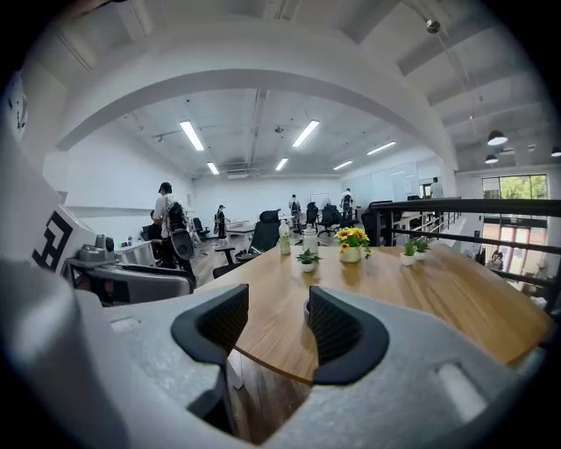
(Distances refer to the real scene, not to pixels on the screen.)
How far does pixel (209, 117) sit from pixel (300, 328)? They're about 3.90 metres apart.
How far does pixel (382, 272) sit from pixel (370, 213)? They're about 1.22 metres apart.
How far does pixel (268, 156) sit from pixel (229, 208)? They're about 2.91 metres apart.
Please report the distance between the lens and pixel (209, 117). Close to 2.44 metres.
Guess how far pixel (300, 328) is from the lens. That's 0.27 metres.
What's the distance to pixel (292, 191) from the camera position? 5.98 metres.
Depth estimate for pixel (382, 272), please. It's roughly 0.44 metres from the lens.
